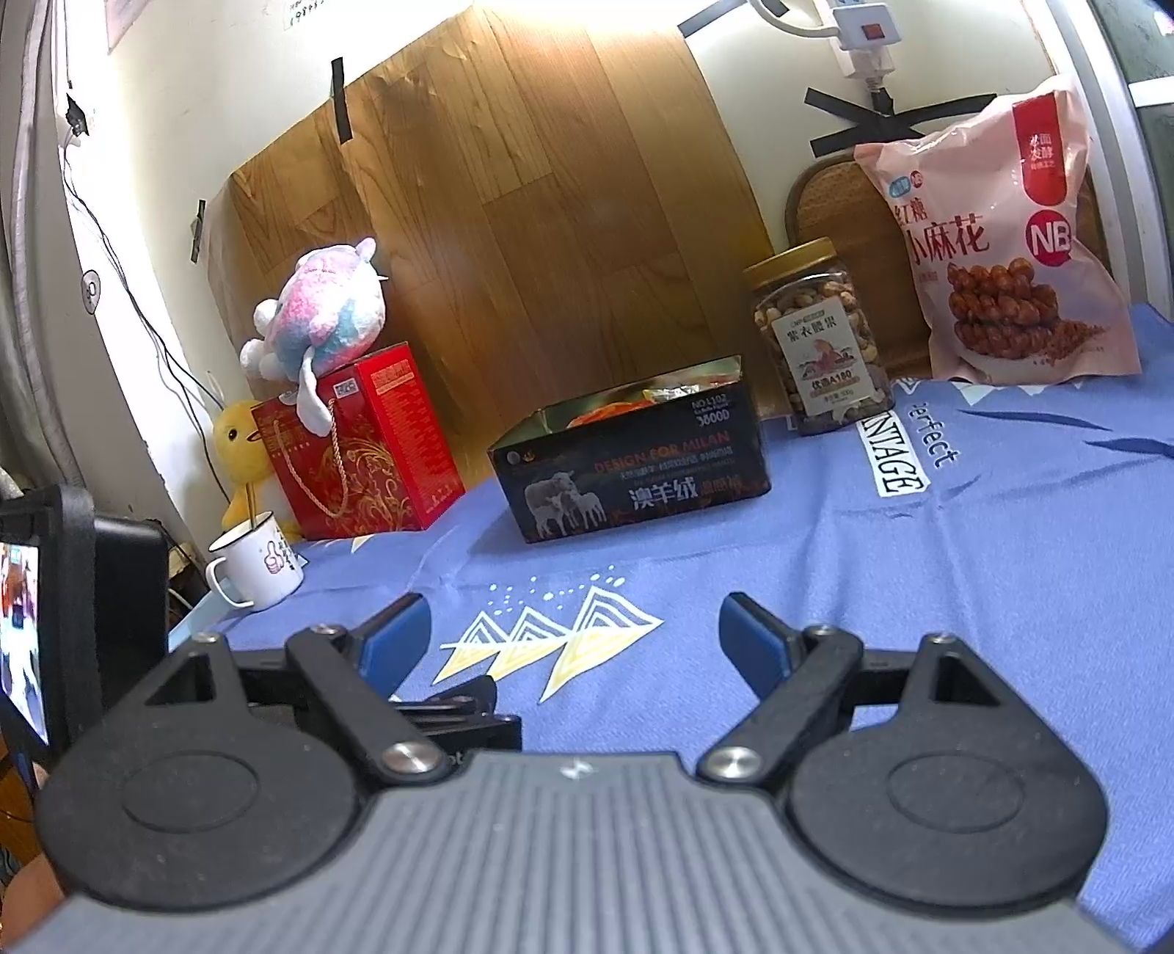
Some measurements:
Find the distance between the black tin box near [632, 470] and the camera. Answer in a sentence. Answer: The range from the camera to the black tin box near [632, 470] is 39.4 centimetres.
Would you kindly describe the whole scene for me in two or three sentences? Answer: A two-fingered gripper with blue pads reaches over a surface covered in a blue patterned cloth. Along the back are a plush toy on a red box, a dark open box, a jar with a gold lid and a large pink snack bag, with a yellow toy and a white mug at the left. Behind them, a wood-patterned sheet is taped to a pale wall.
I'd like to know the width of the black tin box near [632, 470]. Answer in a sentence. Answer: Width-wise, the black tin box near [632, 470] comes in at 20.1 centimetres.
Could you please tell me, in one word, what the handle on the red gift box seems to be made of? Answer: Rope
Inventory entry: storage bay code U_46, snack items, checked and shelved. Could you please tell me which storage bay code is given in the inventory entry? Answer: Bay code U_46
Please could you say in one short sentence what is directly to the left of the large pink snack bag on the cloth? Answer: A clear jar with a gold lid stands to the left of the pink bag.
